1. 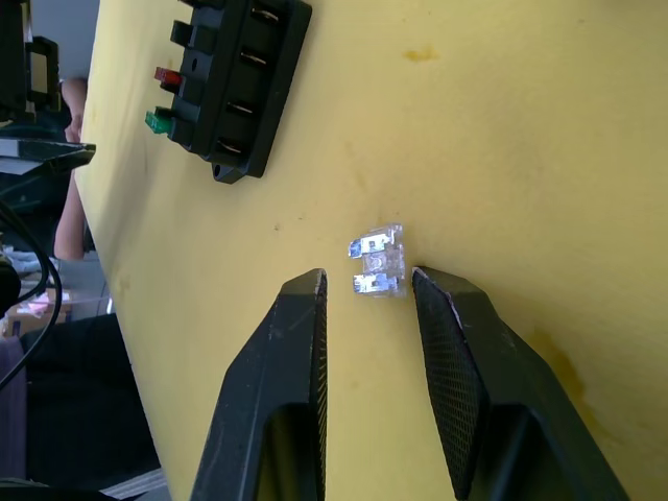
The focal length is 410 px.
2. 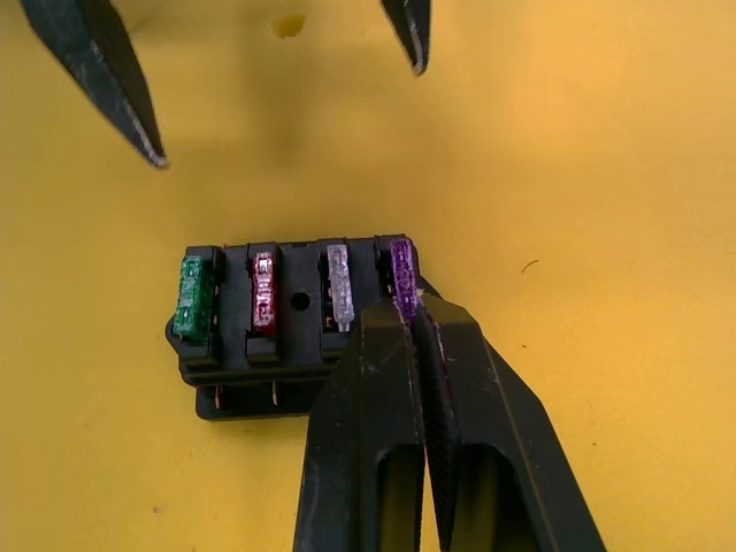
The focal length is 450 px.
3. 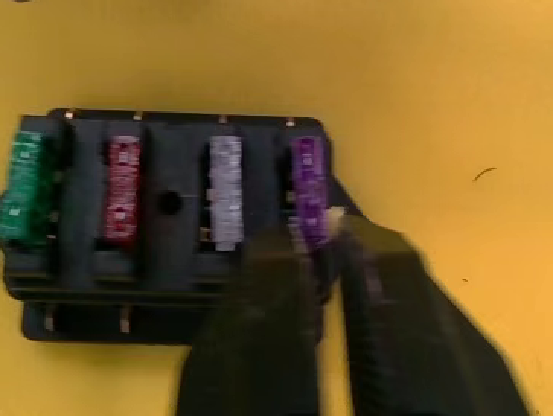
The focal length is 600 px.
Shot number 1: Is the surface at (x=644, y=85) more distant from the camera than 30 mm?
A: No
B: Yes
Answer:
B
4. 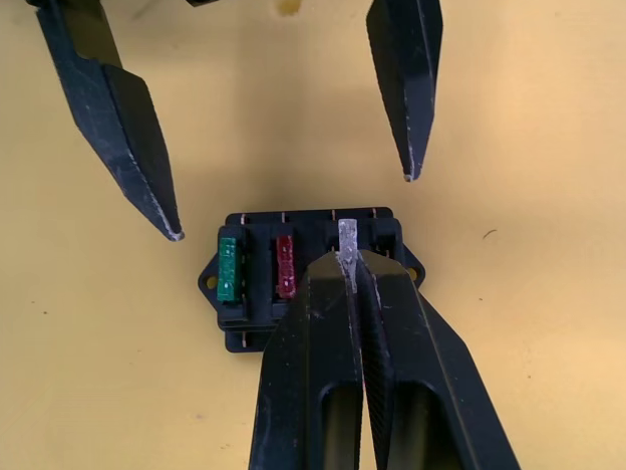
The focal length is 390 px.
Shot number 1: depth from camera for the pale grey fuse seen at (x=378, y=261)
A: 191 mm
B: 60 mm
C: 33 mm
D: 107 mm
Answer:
D
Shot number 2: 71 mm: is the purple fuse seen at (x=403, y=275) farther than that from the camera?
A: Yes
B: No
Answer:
A
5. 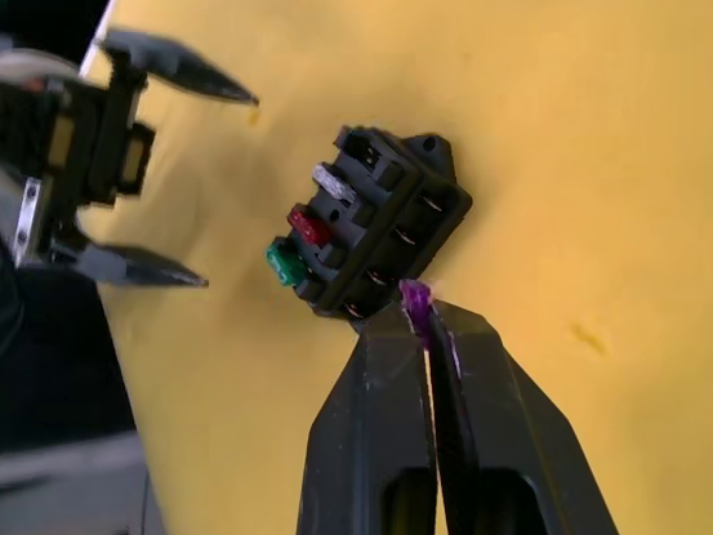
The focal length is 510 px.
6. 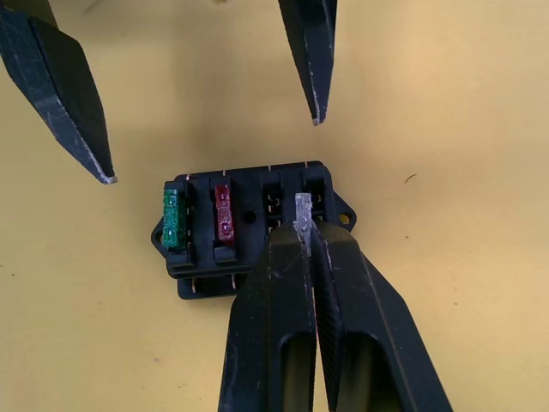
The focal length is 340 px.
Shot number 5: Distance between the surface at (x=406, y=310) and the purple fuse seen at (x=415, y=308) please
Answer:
2 mm
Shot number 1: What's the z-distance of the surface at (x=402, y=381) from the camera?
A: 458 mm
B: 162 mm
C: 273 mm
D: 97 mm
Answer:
D
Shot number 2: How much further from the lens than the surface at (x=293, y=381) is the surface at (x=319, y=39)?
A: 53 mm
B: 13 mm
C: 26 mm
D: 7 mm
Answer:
A
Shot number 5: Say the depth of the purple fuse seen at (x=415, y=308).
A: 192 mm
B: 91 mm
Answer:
B
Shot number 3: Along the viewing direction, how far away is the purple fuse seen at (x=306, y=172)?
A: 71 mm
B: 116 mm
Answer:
B
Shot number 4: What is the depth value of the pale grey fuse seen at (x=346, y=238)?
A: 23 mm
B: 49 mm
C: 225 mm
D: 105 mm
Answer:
D
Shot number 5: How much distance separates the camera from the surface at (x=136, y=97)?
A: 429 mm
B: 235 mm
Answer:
B
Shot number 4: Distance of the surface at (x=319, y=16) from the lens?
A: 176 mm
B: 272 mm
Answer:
A
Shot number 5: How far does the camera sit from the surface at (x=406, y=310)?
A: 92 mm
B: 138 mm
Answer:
A
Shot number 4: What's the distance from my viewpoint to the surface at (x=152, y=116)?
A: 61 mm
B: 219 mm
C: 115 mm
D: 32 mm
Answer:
C
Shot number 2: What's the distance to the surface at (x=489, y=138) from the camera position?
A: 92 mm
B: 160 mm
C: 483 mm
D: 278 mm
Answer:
B
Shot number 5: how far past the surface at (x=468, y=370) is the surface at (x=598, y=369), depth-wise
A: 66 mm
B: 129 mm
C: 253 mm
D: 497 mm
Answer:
A
